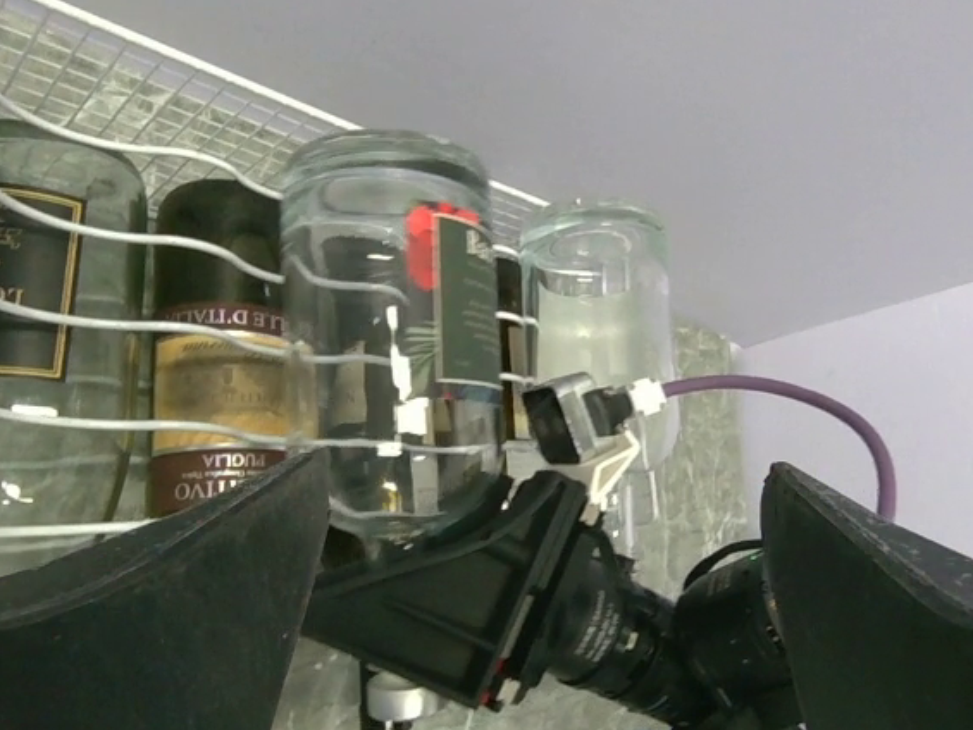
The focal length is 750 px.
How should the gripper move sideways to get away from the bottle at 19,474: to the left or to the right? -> Right.
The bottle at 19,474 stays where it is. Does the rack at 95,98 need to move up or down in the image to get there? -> Down.
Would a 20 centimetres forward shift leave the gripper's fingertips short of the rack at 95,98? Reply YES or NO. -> YES.
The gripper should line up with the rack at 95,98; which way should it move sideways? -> Left.
